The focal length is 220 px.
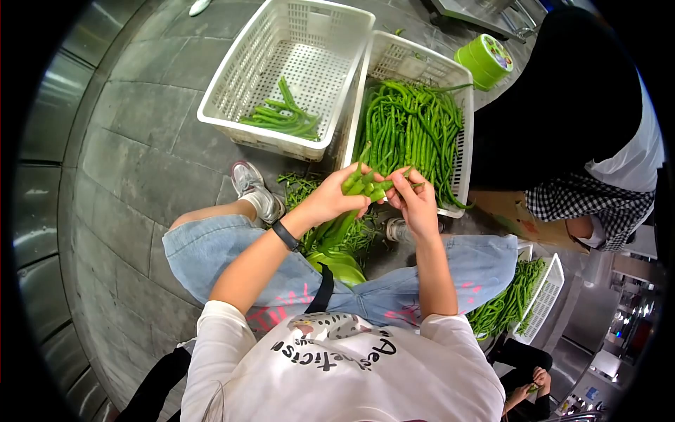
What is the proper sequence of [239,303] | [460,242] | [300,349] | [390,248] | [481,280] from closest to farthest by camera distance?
1. [300,349]
2. [239,303]
3. [481,280]
4. [460,242]
5. [390,248]

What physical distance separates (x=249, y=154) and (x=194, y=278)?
56.6 cm

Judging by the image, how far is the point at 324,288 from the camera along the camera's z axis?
442 mm

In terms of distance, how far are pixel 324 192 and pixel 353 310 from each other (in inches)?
10.83

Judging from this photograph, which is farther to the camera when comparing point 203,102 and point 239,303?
point 203,102

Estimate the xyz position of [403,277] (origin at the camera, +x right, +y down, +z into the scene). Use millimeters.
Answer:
(150, 148, 500)

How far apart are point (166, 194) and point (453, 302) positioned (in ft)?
3.462

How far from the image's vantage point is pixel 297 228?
31.2cm

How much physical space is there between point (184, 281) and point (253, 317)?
0.154m

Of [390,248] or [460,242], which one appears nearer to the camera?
[460,242]

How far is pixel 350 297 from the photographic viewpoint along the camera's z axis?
473mm

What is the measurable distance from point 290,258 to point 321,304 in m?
0.115

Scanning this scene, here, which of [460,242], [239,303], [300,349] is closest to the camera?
[300,349]

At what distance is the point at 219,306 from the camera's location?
0.881 feet

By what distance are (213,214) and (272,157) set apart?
427 millimetres

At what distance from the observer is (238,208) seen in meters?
0.496

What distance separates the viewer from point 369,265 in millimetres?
846

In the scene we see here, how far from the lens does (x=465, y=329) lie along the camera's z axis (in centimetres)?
30.5

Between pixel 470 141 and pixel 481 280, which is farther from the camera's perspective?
pixel 470 141

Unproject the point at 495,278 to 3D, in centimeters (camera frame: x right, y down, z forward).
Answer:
(35.0, 14.2, 38.9)

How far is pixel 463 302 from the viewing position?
0.418 meters

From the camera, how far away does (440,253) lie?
1.089 feet

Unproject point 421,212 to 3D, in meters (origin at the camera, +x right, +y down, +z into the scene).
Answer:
(0.116, -0.006, 0.303)
